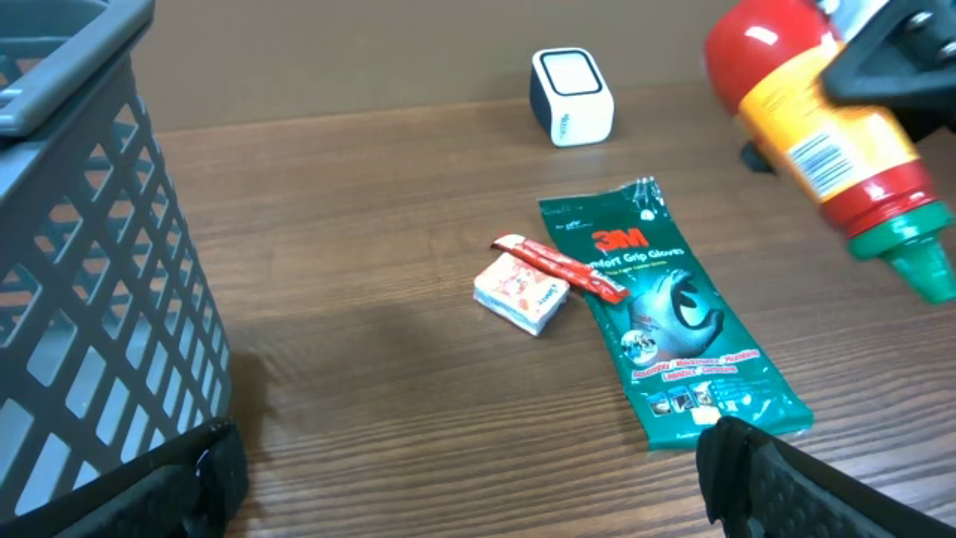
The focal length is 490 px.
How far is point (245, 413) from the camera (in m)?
0.375
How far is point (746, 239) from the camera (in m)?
0.531
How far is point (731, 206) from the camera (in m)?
0.574
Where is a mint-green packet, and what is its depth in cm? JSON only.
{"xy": [698, 372], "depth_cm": 38.8}
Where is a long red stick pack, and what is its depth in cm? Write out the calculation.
Position in the image: (526, 248)
Endpoints: (501, 237), (625, 297)
Span in the image = sqrt((625 - 501)**2 + (297 - 237)**2) = 138 px
Real span ~ 14.2 cm
Distance from the camera = focal length * real span / span in the image = 490 * 14.2 / 138 = 50.4 cm
